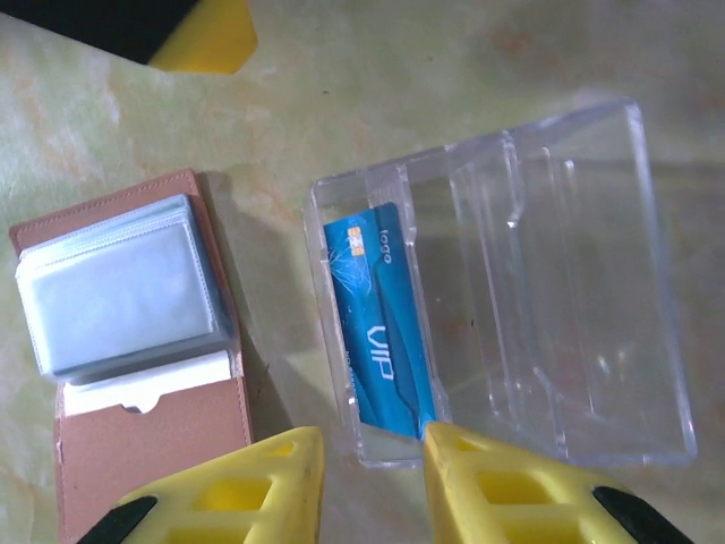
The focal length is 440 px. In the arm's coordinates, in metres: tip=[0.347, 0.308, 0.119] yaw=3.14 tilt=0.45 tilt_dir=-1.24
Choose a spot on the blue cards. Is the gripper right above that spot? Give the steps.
Blue cards: pixel (375, 330)
Going straight down, the gripper lands at: (402, 371)
Gap right in the image ≈ -0.011 m
Gap up in the image ≈ 0.015 m
Image right, in the arm's axes = (cos(yaw), sin(yaw)) = (cos(3.14), sin(3.14)) = (-1.000, 0.002)
Image up, in the arm's axes = (-sin(yaw), cos(yaw)) = (-0.002, -1.000)
Move = gap right · image right + gap up · image up = -0.011 · (-1.000, 0.002) + 0.015 · (-0.002, -1.000) = (0.011, -0.015) m
Goal = tip + move = (0.347, 0.308) + (0.011, -0.015) = (0.358, 0.293) m
Distance to move = √(0.011² + (-0.015)²) = 0.019 m
Lined up (within 0.02 m)? 0.019 < 0.02, so yes
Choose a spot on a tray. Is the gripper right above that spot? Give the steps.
Tray: pixel (566, 317)
Going straight down, the gripper lands at: (402, 371)
Gap right in the image ≈ 0.066 m
Gap up in the image ≈ 0.015 m
Image right, in the arm's axes = (cos(yaw), sin(yaw)) = (cos(3.14), sin(3.14)) = (-1.000, 0.002)
Image up, in the arm's axes = (-sin(yaw), cos(yaw)) = (-0.002, -1.000)
Move = gap right · image right + gap up · image up = 0.066 · (-1.000, 0.002) + 0.015 · (-0.002, -1.000) = (-0.066, -0.015) m
Goal = tip + move = (0.347, 0.308) + (-0.066, -0.015) = (0.281, 0.293) m
Distance to move = √((-0.066)² + (-0.015)²) = 0.068 m
Lined up (within 0.02 m)? 0.068 ≥ 0.02, so no
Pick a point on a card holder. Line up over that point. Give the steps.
Card holder: pixel (148, 453)
Going straight down, the gripper lands at: (402, 371)
Gap right in the image ≈ -0.122 m
Gap up in the image ≈ -0.044 m
Image right, in the arm's axes = (cos(yaw), sin(yaw)) = (cos(3.14), sin(3.14)) = (-1.000, 0.002)
Image up, in the arm's axes = (-sin(yaw), cos(yaw)) = (-0.002, -1.000)
Move = gap right · image right + gap up · image up = -0.122 · (-1.000, 0.002) + (-0.044) · (-0.002, -1.000) = (0.122, 0.044) m
Goal = tip + move = (0.347, 0.308) + (0.122, 0.044) = (0.469, 0.352) m
Distance to move = √(0.122² + 0.044²) = 0.130 m
Lined up before moving (within 0.02 m)? 0.130 ≥ 0.02, so no
